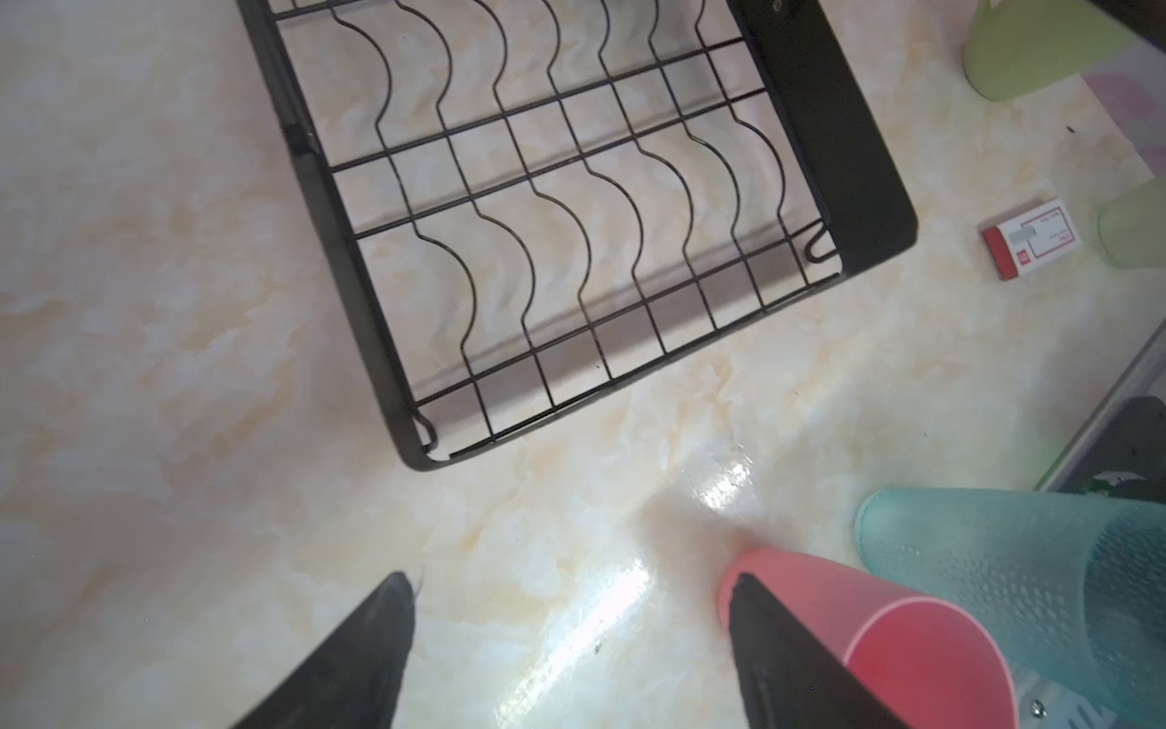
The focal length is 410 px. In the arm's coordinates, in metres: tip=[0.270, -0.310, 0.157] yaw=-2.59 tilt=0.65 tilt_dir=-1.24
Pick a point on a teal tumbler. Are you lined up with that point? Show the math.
Teal tumbler: pixel (1050, 565)
Going straight down, the gripper lands at: (529, 500)
Error right in the picture ≈ 0.210 m
Error up in the picture ≈ -0.017 m
Picture right, in the arm's axes = (cos(yaw), sin(yaw)) = (cos(-2.59), sin(-2.59)) = (-0.852, -0.524)
Picture up, in the arm's axes = (-sin(yaw), cos(yaw)) = (0.524, -0.852)
Move = error right · picture right + error up · picture up = 0.210 · (-0.852, -0.524) + (-0.017) · (0.524, -0.852) = (-0.188, -0.096) m
Target = tip + move = (0.270, -0.310) + (-0.188, -0.096) = (0.082, -0.406) m
Length of the move = √((-0.188)² + (-0.096)²) = 0.211 m
Lined up (within 0.02 m)? 0.211 ≥ 0.02, so no
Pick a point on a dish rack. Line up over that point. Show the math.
Dish rack: pixel (565, 208)
Going straight down, the gripper lands at: (529, 500)
Error right in the picture ≈ 0.017 m
Error up in the picture ≈ 0.156 m
Picture right, in the arm's axes = (cos(yaw), sin(yaw)) = (cos(-2.59), sin(-2.59)) = (-0.852, -0.524)
Picture up, in the arm's axes = (-sin(yaw), cos(yaw)) = (0.524, -0.852)
Move = error right · picture right + error up · picture up = 0.017 · (-0.852, -0.524) + 0.156 · (0.524, -0.852) = (0.067, -0.142) m
Target = tip + move = (0.270, -0.310) + (0.067, -0.142) = (0.337, -0.452) m
Length of the move = √(0.067² + (-0.142)²) = 0.157 m
Lined up before the move (within 0.02 m)? 0.157 ≥ 0.02, so no
